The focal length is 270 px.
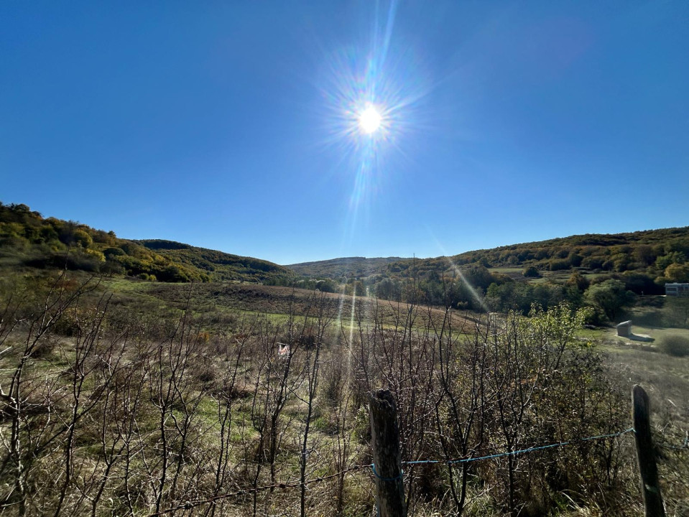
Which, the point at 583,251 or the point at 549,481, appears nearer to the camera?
the point at 549,481

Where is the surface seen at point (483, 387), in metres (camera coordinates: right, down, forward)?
(1.42, 1.32, 2.80)

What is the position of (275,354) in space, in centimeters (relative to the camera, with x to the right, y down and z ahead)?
(-127, 176, 504)

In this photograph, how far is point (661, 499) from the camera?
191 cm

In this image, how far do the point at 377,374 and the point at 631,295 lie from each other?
24177 millimetres

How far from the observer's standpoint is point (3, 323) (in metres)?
2.36

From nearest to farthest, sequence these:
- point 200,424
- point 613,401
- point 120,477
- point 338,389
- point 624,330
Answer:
point 120,477, point 200,424, point 613,401, point 338,389, point 624,330

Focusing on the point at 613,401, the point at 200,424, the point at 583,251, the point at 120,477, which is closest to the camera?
the point at 120,477

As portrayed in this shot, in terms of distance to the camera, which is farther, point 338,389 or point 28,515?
point 338,389

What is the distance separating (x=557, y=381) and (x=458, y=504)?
306 cm

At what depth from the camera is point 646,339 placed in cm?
1475

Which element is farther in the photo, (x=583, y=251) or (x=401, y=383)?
(x=583, y=251)

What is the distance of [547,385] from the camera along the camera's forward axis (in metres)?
4.43

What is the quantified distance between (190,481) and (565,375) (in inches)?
214

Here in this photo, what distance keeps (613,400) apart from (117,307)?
1887 cm

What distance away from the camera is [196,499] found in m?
2.29

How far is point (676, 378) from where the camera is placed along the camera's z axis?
10.4 metres

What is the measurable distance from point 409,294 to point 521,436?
2.48 meters

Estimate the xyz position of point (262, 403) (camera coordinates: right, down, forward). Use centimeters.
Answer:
(-191, 337, 639)

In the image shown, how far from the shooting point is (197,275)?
3222 centimetres

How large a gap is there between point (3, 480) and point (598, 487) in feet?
21.2

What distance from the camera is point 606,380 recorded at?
4.44m

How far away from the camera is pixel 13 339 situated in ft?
23.0
